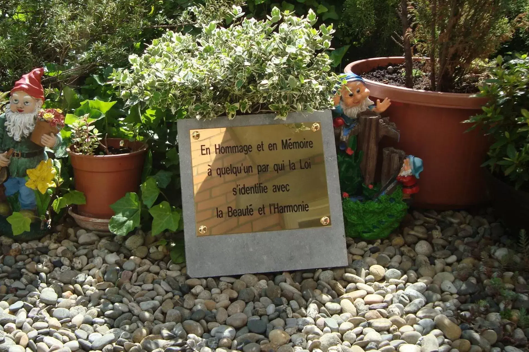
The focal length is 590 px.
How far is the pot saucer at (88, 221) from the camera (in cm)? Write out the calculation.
Endpoints: (67, 212), (108, 225)
Real size: about 23.2 cm
Size in the image = sqrt((108 - 67)^2 + (225 - 212)^2) = 43 px
Distance = focal length * real size / size in the image = 590 * 23.2 / 43 = 318.3 cm
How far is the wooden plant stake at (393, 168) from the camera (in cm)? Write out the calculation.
Endpoints: (385, 147), (382, 188)
Real size: about 22.1 cm
Size in the image = sqrt((385 - 382)^2 + (188 - 147)^2) = 41 px
Distance = focal length * real size / size in the image = 590 * 22.1 / 41 = 318.0 cm
